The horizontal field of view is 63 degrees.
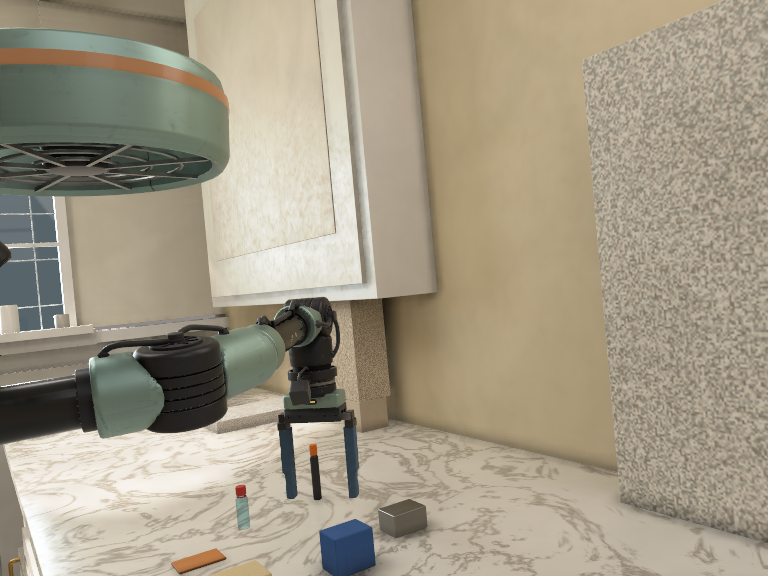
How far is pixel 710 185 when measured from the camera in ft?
3.62

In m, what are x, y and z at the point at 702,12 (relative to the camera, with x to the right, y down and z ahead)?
(0.553, -0.478, 1.092)

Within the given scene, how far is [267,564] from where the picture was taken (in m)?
1.17

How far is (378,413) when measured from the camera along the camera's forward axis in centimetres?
217.7

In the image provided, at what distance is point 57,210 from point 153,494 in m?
2.07

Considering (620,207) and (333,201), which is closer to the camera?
(620,207)

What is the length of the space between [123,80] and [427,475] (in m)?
1.37

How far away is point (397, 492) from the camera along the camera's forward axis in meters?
1.50

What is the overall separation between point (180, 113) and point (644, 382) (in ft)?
3.53

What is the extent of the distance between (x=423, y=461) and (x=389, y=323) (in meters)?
0.64

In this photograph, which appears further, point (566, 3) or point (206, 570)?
point (566, 3)

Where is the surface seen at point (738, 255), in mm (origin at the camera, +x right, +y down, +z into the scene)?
(605, -55, 1075)

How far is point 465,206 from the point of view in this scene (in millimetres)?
1880

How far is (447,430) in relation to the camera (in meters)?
2.04

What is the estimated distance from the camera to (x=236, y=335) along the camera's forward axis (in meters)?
0.66

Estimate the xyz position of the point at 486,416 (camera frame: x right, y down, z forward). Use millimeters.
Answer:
(306, 383, 1877)

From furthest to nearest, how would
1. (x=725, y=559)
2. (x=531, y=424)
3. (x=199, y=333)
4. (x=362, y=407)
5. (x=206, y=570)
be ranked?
(x=199, y=333) > (x=362, y=407) > (x=531, y=424) > (x=206, y=570) > (x=725, y=559)

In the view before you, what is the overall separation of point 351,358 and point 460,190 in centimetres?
68.7

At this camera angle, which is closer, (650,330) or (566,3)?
(650,330)

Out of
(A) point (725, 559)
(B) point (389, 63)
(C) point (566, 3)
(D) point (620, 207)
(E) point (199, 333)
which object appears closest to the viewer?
(A) point (725, 559)

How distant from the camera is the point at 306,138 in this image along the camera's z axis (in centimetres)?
214.6

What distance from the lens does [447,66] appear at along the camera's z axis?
6.224 feet

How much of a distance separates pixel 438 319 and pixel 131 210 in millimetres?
2159
